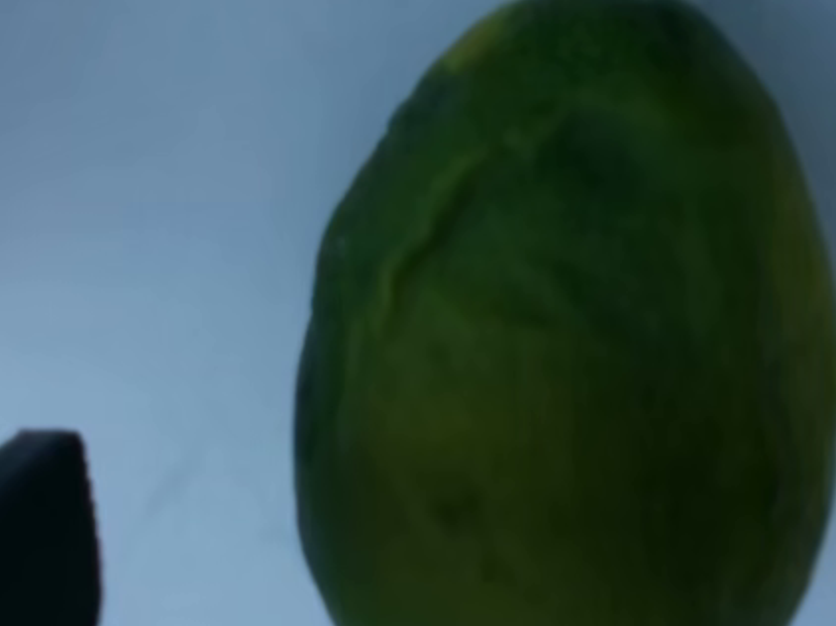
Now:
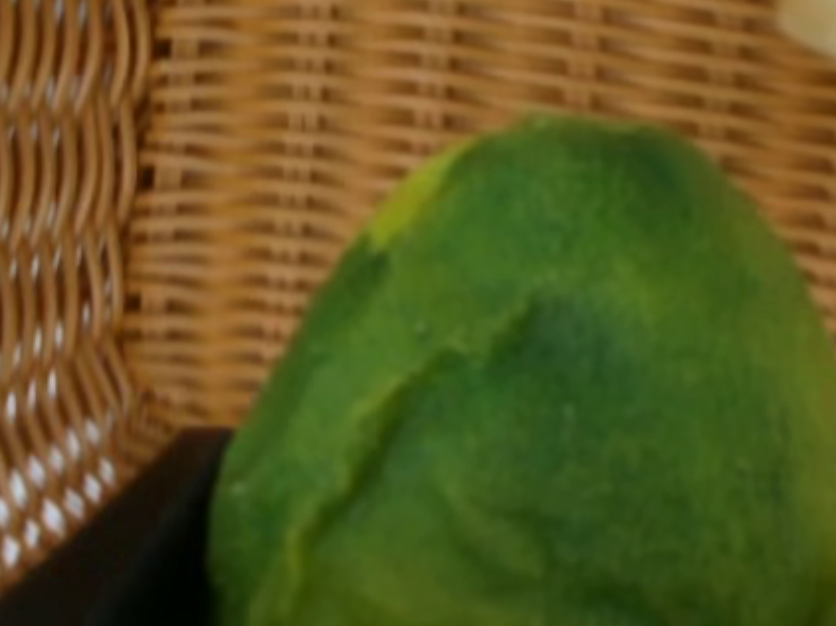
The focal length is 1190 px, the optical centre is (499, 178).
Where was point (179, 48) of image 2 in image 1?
out of view
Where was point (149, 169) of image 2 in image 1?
out of view
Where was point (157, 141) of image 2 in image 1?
out of view
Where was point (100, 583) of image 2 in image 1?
on the gripper
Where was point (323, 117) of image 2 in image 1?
out of view
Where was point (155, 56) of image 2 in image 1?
out of view
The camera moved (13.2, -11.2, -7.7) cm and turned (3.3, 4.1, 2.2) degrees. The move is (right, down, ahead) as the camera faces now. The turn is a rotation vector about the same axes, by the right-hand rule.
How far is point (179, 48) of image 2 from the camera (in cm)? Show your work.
Same point in image 1: out of view, so can't triangulate
Depth ≈ 22.6 cm
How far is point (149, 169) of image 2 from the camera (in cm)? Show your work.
Same point in image 1: out of view, so can't triangulate
Depth ≈ 23.0 cm
